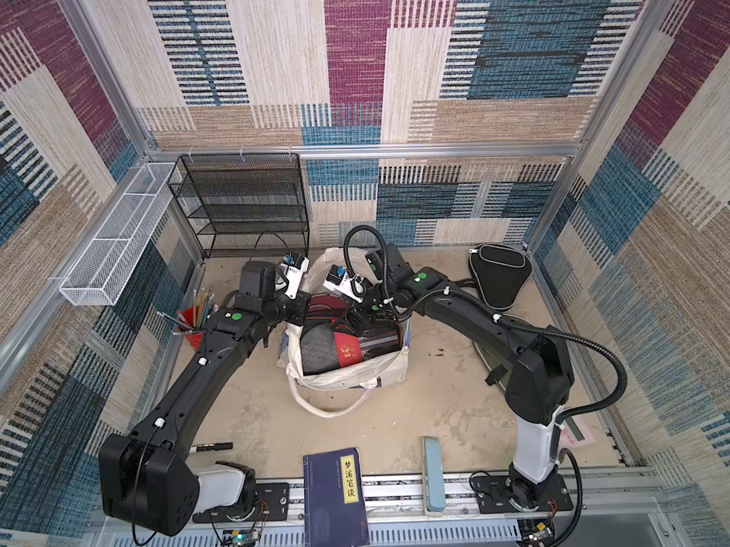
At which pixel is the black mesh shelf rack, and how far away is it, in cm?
(229, 203), 111.5 cm
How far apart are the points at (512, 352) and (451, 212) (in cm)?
75.2
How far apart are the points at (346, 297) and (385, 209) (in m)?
0.43
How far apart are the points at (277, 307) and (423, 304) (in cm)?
27.5
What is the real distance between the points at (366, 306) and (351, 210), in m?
0.51
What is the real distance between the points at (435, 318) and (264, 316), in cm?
30.1
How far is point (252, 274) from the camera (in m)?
0.59
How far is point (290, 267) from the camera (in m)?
0.69
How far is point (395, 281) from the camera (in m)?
0.66
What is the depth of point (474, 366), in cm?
95.4
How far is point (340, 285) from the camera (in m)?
0.72
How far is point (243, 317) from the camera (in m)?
0.57
